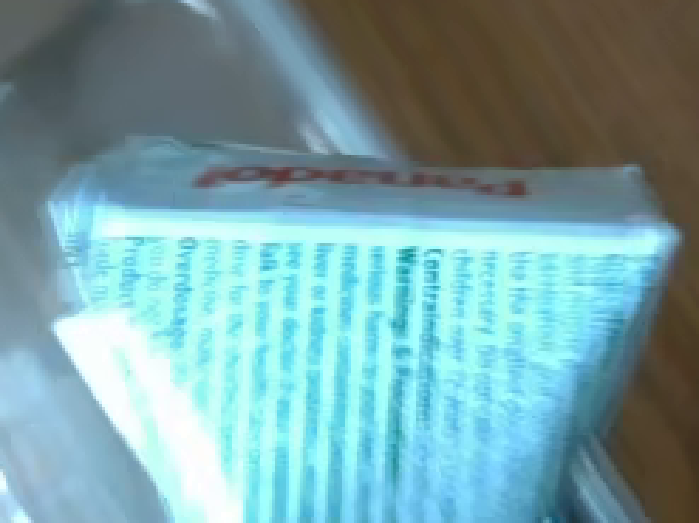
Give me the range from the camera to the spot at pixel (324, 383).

Looks like 7.4cm.

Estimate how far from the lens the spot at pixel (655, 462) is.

Roughly 31.8cm.

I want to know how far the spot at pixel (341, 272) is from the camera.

Around 7.3cm.

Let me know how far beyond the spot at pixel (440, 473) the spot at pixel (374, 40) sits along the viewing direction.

Estimated 26.2cm.

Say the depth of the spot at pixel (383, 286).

About 7.3cm.

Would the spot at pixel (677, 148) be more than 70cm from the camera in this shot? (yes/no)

No.

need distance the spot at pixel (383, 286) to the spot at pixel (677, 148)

That's roughly 28.0cm.

